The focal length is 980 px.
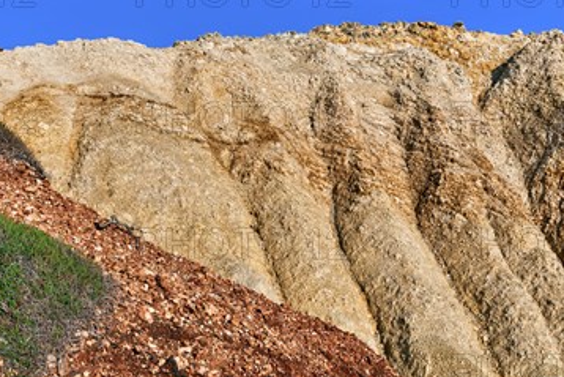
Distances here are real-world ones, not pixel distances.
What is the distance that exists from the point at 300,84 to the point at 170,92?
3.92m

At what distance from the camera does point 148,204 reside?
23.2m

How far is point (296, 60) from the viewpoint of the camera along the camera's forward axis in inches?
1190

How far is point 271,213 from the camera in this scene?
2453 centimetres

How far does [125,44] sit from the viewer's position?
2916 cm

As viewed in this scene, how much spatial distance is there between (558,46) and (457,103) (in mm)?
4738

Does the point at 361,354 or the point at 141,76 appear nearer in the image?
the point at 361,354

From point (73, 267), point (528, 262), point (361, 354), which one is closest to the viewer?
point (73, 267)

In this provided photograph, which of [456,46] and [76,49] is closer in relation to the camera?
[76,49]

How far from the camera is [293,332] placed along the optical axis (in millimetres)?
18442

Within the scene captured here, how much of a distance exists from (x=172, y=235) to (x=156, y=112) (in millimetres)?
4908

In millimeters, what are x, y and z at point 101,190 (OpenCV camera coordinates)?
(-4311, 36, 23405)

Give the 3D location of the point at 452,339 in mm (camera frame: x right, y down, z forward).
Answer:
(3889, 3438, 22310)

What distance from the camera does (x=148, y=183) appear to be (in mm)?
23783

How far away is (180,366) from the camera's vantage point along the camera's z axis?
13901mm

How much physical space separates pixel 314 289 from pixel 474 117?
9.33 meters

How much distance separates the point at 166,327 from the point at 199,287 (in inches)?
103

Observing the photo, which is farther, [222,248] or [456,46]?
[456,46]

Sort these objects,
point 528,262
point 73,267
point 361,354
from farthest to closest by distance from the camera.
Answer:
1. point 528,262
2. point 361,354
3. point 73,267

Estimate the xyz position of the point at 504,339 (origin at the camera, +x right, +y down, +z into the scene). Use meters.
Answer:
(5.22, 3.54, 22.96)

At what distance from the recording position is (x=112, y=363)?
13278mm

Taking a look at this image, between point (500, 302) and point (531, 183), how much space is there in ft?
17.2

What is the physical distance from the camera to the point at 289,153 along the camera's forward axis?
1040 inches
